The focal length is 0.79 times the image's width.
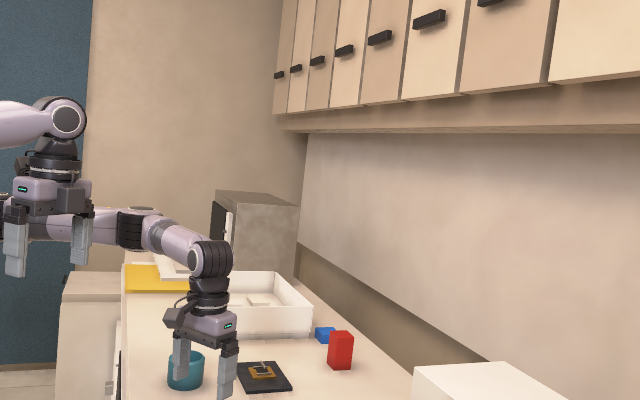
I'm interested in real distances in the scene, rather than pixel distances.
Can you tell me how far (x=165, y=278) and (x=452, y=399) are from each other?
4.465ft

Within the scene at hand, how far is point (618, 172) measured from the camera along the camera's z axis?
1.189 metres

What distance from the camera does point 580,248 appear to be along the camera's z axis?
1.272m

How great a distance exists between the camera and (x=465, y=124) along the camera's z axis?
4.664 feet

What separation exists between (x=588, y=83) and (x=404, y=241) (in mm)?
1095

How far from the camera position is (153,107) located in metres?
2.951

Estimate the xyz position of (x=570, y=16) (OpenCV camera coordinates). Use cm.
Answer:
(49.9, -36.6, 100.9)

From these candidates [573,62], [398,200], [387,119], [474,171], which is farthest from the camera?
[398,200]

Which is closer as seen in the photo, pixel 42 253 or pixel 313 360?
pixel 313 360

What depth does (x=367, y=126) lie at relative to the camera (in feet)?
6.531

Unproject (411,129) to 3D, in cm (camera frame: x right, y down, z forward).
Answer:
(31.8, -24.5, 175.9)

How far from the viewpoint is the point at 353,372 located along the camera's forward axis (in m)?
1.310

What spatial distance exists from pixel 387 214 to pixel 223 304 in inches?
56.76

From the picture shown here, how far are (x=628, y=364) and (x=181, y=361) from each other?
970 mm

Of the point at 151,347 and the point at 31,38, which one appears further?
the point at 31,38

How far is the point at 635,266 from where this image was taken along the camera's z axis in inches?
44.67

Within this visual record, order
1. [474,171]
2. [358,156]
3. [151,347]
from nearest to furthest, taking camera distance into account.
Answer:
[151,347], [474,171], [358,156]

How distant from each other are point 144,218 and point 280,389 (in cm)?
49.7

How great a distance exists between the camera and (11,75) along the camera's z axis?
2660 mm

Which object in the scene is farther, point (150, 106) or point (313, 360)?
point (150, 106)

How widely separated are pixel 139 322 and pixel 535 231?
1.169 m

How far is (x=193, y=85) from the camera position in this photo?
9.896ft

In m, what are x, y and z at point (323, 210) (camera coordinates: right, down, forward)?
(0.020, 0.060, 2.869)
